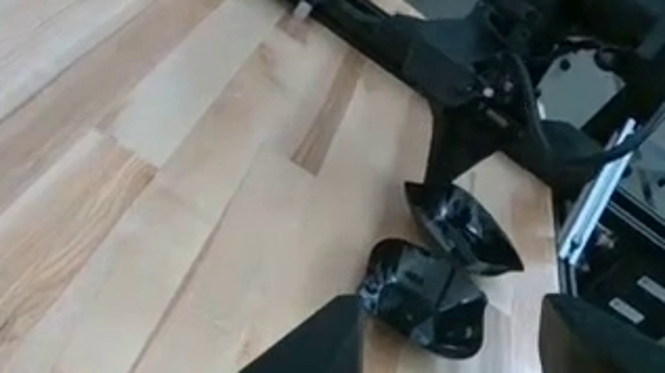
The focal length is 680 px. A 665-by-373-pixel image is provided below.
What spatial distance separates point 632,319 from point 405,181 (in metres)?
0.40

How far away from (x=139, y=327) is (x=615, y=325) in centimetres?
27.5

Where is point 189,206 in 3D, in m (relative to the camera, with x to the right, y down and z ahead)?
(-0.080, 0.012, 0.399)

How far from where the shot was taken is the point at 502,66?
0.42 metres

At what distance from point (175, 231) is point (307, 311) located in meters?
0.09

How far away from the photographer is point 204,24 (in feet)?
1.77

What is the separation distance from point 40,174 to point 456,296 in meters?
0.25

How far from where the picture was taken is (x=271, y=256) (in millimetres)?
406

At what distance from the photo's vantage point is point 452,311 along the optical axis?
0.42m

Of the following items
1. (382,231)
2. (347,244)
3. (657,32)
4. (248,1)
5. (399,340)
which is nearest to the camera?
(657,32)

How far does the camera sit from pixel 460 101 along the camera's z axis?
1.381 feet

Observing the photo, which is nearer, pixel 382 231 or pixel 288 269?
pixel 288 269

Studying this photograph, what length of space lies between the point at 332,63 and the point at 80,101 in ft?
0.84

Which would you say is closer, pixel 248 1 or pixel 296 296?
pixel 296 296

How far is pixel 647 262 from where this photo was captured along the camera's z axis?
2.314ft

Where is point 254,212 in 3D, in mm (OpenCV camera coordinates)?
(-46, 17, 425)

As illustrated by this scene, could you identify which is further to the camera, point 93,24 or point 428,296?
point 93,24

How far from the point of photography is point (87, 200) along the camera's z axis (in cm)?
36.3

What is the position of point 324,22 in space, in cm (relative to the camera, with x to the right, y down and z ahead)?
(-0.6, -15.5, 65.0)

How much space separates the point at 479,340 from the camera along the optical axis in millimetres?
421

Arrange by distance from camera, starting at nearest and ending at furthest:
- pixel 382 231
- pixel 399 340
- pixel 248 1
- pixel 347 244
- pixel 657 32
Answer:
pixel 657 32, pixel 399 340, pixel 347 244, pixel 382 231, pixel 248 1

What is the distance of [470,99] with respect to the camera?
0.42 metres

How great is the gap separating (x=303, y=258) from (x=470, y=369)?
0.13 m
